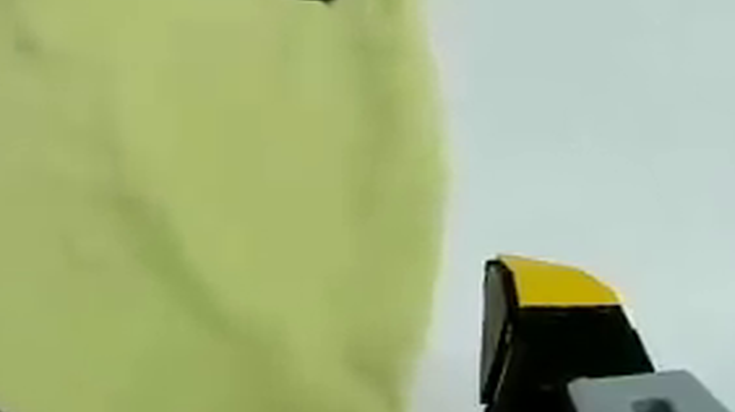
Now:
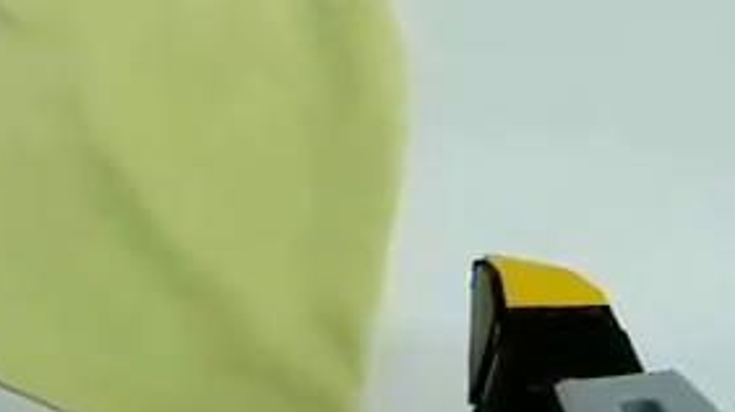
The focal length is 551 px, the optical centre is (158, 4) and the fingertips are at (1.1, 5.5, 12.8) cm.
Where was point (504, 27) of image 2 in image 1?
[544, 73]
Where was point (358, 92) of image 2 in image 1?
[401, 140]
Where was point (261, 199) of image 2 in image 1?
[301, 243]
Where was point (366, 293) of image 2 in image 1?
[406, 337]
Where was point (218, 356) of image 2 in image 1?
[247, 393]
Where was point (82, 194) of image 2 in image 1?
[110, 228]
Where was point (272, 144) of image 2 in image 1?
[314, 190]
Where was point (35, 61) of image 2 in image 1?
[67, 95]
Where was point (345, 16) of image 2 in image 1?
[388, 62]
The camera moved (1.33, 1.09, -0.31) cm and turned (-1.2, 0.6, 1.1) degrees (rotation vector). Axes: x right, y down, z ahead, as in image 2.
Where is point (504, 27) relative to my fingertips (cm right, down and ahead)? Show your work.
Match in image 1: (544, 73)
Lens distortion: too large to triangulate
Estimated depth ≈ 19.1 cm
Right of the camera ≈ 14.0 cm
Down from the camera ≈ 0.9 cm
Offset = (right, down, depth) - fingertips = (14.0, 0.9, 19.1) - (1.1, 5.5, 12.8) = (12.9, -4.6, 6.3) cm
If I closed now, would that point be between the fingertips? no
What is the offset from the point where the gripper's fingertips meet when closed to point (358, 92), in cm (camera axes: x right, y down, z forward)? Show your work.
Match in image 1: (401, 140)
Lens distortion: too large to triangulate
Estimated depth ≈ 18.6 cm
Right of the camera ≈ 7.1 cm
Down from the camera ≈ 3.1 cm
Offset = (right, down, depth) - fingertips = (7.1, 3.1, 18.6) - (1.1, 5.5, 12.8) = (6.0, -2.4, 5.8) cm
If I closed now, would that point be between the fingertips? no
